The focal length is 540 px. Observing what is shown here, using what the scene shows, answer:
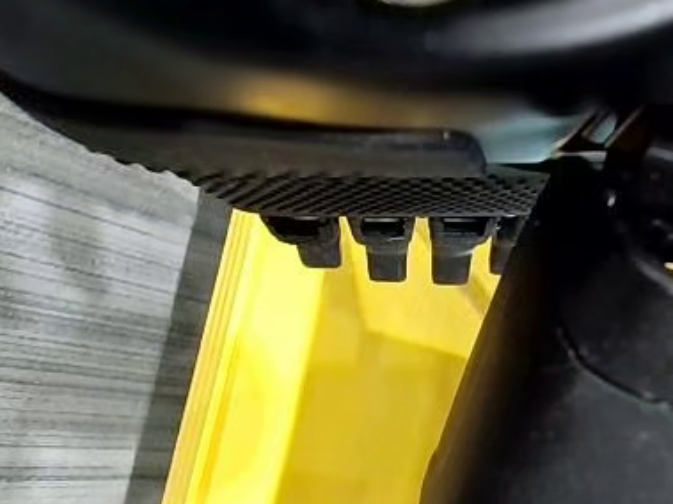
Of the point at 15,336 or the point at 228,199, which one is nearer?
the point at 228,199

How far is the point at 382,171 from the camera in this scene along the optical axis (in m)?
0.069

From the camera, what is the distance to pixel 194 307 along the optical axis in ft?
2.199

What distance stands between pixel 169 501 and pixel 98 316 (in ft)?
0.695

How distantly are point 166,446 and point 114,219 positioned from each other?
0.861ft

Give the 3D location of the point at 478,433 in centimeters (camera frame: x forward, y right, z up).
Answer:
(6.8, 1.9, -2.4)

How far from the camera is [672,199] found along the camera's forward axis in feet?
0.197

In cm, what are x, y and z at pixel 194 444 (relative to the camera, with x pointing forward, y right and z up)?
(50.8, -12.8, -17.7)

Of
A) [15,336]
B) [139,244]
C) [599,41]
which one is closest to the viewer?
[599,41]

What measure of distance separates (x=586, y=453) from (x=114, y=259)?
625 millimetres

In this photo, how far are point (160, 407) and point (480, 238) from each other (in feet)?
1.922

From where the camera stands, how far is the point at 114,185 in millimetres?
628

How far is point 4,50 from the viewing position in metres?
0.054

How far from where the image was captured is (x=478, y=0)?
4.6 centimetres

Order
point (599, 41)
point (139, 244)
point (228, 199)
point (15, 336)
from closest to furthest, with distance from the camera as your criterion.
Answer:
point (599, 41), point (228, 199), point (15, 336), point (139, 244)

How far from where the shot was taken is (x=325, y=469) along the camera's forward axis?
1.848ft

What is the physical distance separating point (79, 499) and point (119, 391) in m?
0.119

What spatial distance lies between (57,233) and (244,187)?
0.572 metres

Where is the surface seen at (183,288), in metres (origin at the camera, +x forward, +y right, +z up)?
(0.664, -0.172, -0.045)

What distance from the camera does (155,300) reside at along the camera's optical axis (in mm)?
647

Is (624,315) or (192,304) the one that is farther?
(192,304)

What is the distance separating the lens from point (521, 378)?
62 mm

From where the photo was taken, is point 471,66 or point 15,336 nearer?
point 471,66
